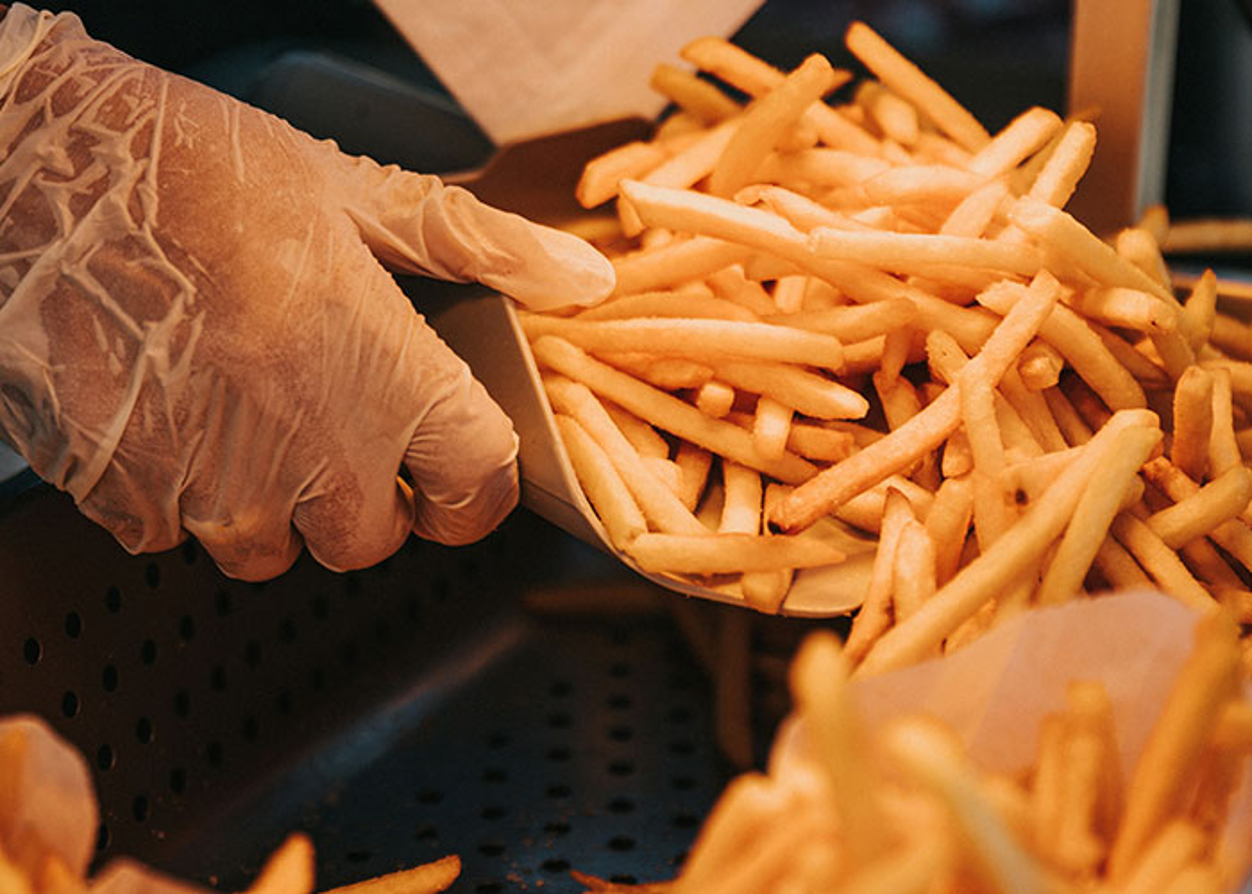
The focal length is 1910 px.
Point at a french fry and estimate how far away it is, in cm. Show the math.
Pixel: (693, 338)
Endpoints: (524, 324), (839, 349)
Apparent span = sqrt((839 - 524)^2 + (349 - 324)^2) = 316 px
Actual span ≈ 6.8 cm
Depth = focal length * actual span / apparent span = 1910 * 6.8 / 316 = 41.1 cm
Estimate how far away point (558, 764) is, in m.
0.48
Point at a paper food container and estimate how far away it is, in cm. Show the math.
Pixel: (523, 388)
Endpoints: (462, 177), (723, 599)
Apparent span = sqrt((723 - 462)^2 + (599 - 177)^2) = 496 px
Actual span ≈ 11.0 cm
Depth = focal length * actual span / apparent span = 1910 * 11.0 / 496 = 42.4 cm
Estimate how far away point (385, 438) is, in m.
0.40
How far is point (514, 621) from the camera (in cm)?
54.6
